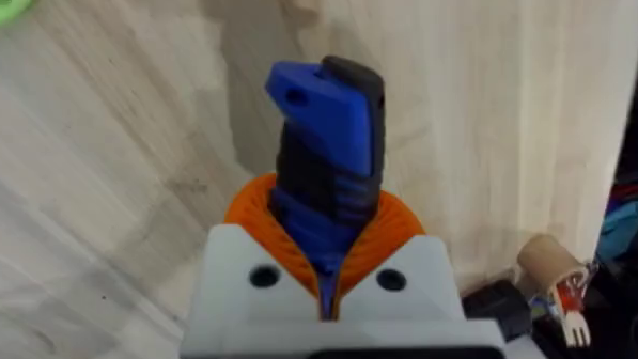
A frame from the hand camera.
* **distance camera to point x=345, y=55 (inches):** 11.7
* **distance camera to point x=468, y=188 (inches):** 17.0
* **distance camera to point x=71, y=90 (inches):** 10.0
